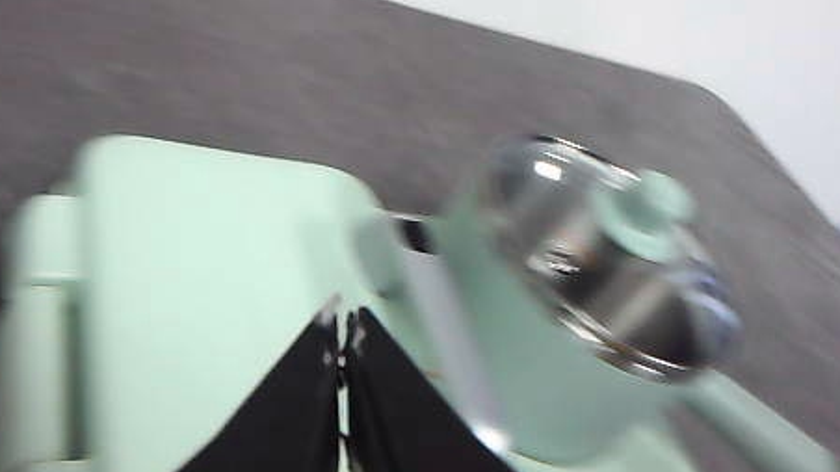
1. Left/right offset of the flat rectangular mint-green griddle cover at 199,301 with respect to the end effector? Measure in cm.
Estimate: 6.2 centimetres to the left.
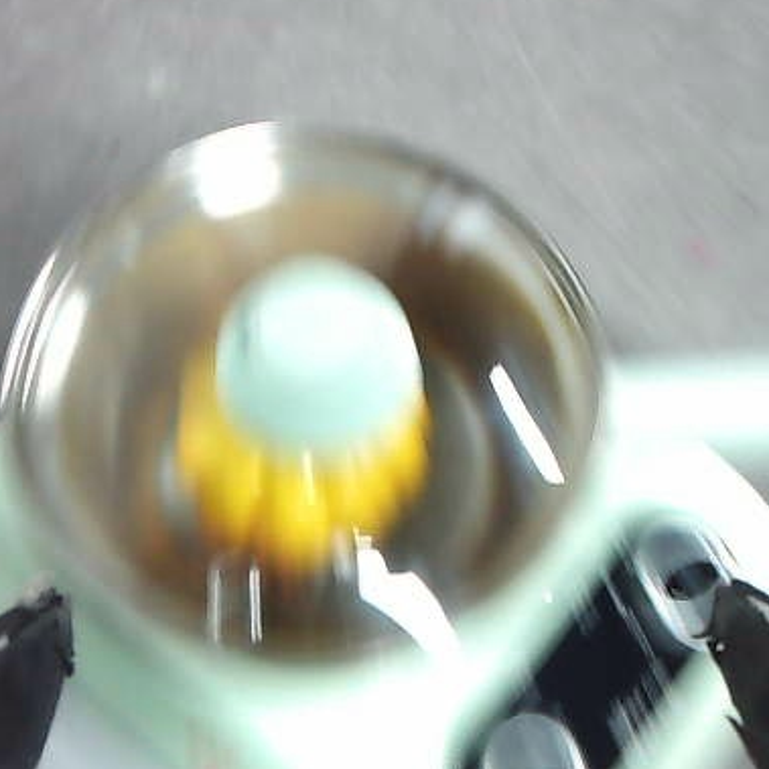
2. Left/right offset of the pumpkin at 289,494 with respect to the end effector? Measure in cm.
Estimate: 2.8 centimetres to the left.
